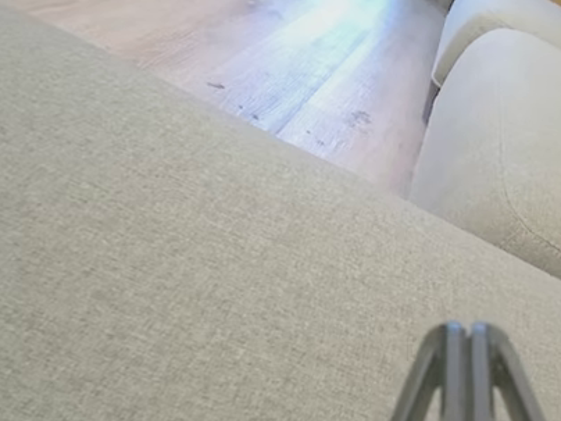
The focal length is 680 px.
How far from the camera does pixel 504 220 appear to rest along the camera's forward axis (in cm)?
60.8

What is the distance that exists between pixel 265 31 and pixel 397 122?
16.51 inches

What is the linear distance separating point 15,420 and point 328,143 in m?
1.241

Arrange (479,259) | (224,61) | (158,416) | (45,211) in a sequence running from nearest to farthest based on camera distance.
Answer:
(158,416), (45,211), (479,259), (224,61)

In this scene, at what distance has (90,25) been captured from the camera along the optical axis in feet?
4.607

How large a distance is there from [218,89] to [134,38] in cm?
18.8

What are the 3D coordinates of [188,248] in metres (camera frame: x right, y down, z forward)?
(-0.034, 0.015, 0.278)

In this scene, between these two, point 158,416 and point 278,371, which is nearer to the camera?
point 158,416

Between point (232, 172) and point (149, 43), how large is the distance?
116.4 cm

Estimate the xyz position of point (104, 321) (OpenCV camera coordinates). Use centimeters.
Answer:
(-5.3, 3.5, 23.0)

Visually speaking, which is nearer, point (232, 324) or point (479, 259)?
point (232, 324)

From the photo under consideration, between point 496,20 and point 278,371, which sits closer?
point 278,371

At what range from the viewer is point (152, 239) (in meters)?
0.275

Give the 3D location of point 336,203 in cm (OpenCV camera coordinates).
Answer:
(3.0, -0.4, 37.2)

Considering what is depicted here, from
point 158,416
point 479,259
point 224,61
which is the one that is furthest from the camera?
point 224,61

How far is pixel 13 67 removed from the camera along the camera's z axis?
0.365m

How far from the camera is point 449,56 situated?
1.762m

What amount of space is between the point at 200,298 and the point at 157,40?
51.15 inches

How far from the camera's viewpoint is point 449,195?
73.2cm

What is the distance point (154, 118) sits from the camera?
1.231 feet

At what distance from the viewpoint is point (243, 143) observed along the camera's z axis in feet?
1.307

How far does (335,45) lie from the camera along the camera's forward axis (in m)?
2.022

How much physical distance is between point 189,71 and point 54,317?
4.088ft
